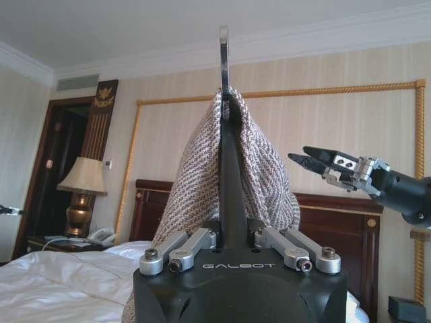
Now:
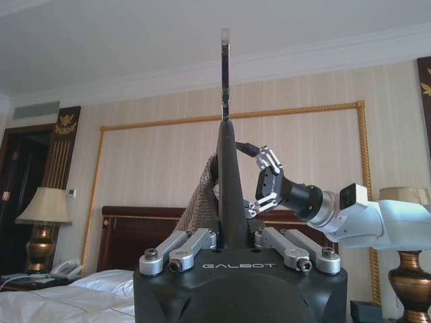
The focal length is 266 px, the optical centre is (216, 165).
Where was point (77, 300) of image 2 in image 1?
[111, 266]
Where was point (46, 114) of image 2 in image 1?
[86, 86]
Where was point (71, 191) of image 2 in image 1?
[107, 163]
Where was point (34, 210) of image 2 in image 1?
[74, 178]
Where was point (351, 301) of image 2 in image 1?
[390, 297]
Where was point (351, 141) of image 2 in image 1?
[404, 125]
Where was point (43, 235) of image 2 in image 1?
[81, 203]
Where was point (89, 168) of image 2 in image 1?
[125, 141]
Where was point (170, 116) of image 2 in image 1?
[206, 92]
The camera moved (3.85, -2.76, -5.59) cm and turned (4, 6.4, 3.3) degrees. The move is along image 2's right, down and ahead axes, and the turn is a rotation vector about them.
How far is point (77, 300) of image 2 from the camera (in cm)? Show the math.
In image 1: (111, 266)
Lens distortion: small
Without the rotation = (111, 266) rotated by (-4, -6.4, -3.3) degrees = (78, 301)
Disparity in x = 78 - 77 = 1 px, too small to triangulate
Estimated depth ≈ 135.8 cm
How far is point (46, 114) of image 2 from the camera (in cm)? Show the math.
In image 1: (86, 86)
Lens distortion: small
Without the rotation = (86, 86) rotated by (-4, -6.4, -3.3) degrees = (46, 110)
Disparity in y = 110 - 114 = -4 px, too small to triangulate
Estimated depth ≈ 306.9 cm
